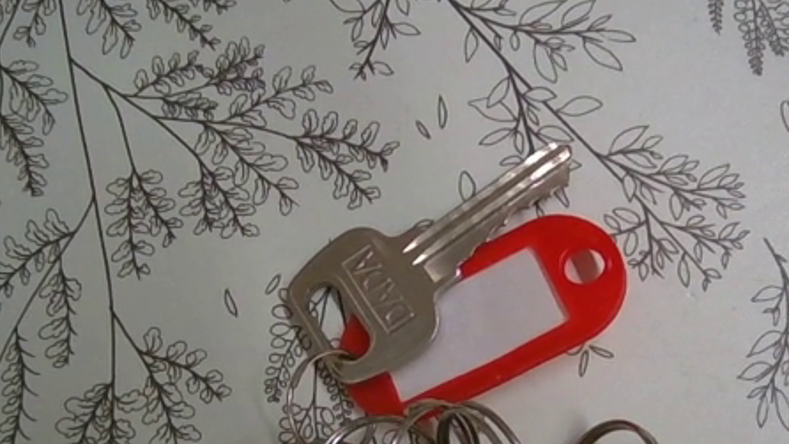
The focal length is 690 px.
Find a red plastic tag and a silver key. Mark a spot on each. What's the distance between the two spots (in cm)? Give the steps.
Red plastic tag: pixel (559, 239), depth ≈ 11.3 cm
Silver key: pixel (386, 278), depth ≈ 11.6 cm
Offset in the image plane ≈ 2.9 cm
Depth offset = 11.6 − 11.3 = 0.3 cm
Total distance = √(offset in the image plane² + depth offset²) = √(2.9² + 0.3²) = 2.9 cm
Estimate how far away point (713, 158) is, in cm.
11.6
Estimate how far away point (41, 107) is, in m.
0.12
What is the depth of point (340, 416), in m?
0.11
